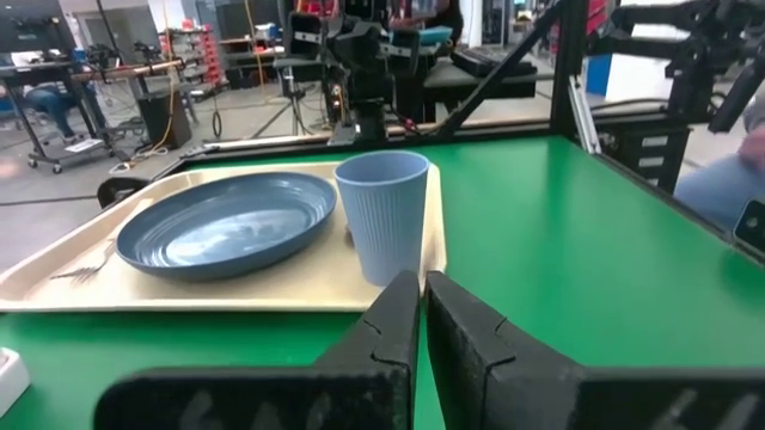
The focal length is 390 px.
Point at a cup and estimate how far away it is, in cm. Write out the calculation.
Pixel: (383, 215)
Endpoints: (349, 226), (425, 206)
Size in the image = √((425 − 349)² + (226 − 206)²) = 79 px
True size ≈ 6.3 cm
Depth = focal length × true size ÷ size in the image = 390 × 6.3 ÷ 79 = 31.1 cm
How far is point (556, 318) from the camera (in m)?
0.294
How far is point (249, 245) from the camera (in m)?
0.452
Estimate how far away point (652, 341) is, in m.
0.264
